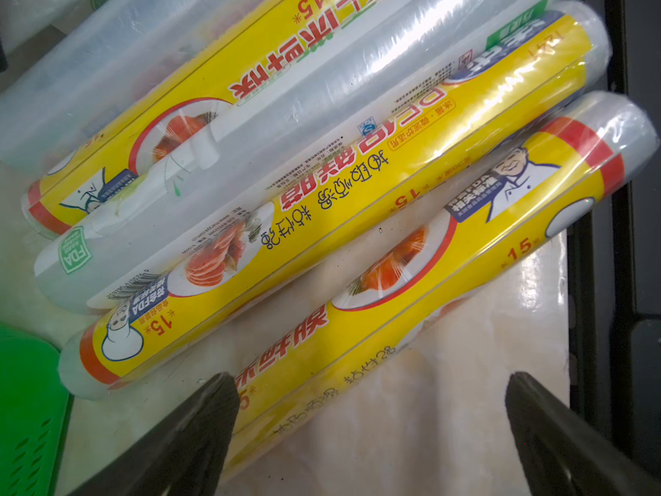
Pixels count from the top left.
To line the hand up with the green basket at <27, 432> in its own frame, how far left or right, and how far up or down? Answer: In the gripper frame, pointing the fingers straight at the green basket at <27, 432> calls for a shift of 21 cm to the left and 10 cm down.
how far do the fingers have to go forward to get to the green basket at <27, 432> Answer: To be level with the green basket at <27, 432>, the gripper must still advance 4 cm.
